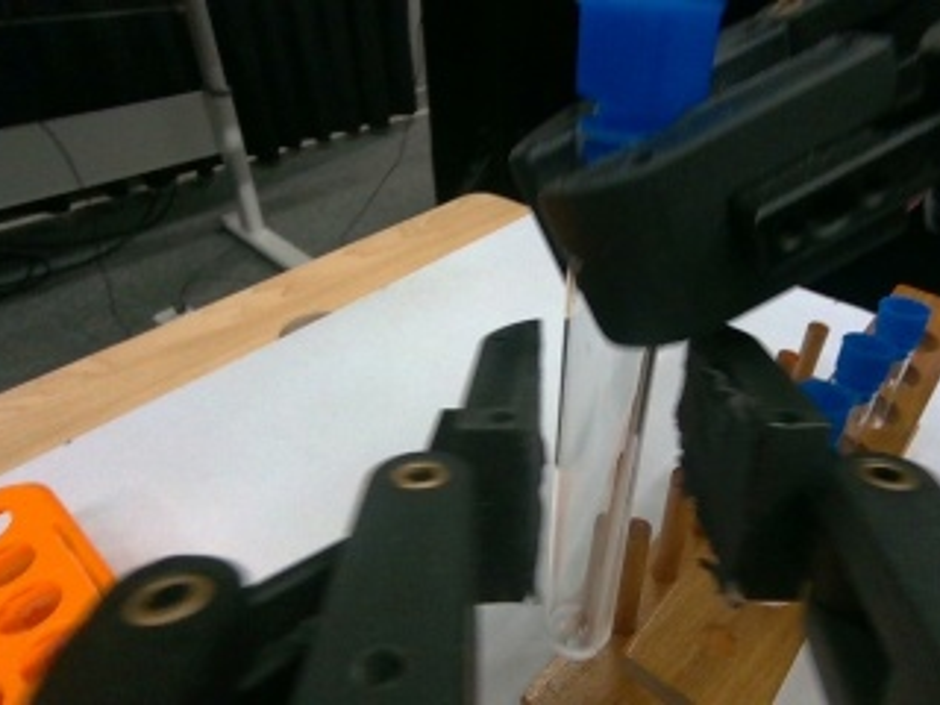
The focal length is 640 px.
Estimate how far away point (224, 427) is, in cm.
33.1
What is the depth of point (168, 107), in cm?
148.7
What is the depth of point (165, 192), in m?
1.944
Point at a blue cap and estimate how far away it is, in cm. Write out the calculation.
Position in the image: (903, 315)
Endpoints: (879, 311), (923, 334)
Span in the image = √((923 - 879)² + (334 - 311)²) = 50 px
Actual span ≈ 1.6 cm
Distance from the camera = focal length × actual span / span in the image = 640 × 1.6 / 50 = 20.5 cm
